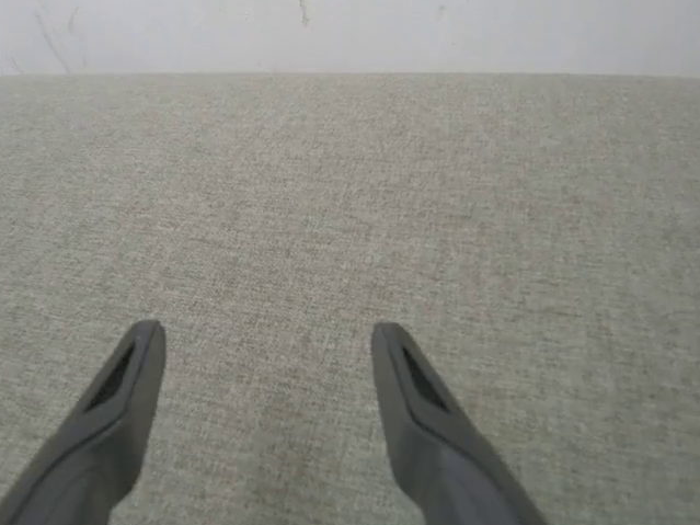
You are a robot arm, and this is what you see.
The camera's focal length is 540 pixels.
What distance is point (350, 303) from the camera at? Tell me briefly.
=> The depth at point (350, 303) is 156 millimetres.
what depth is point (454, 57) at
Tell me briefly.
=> The z-distance from the camera to point (454, 57) is 437 millimetres.
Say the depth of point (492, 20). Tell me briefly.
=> The distance from the camera to point (492, 20) is 414 millimetres.
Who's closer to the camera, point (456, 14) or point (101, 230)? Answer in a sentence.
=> Weighing point (456, 14) against point (101, 230) for camera distance, the nearer is point (101, 230).
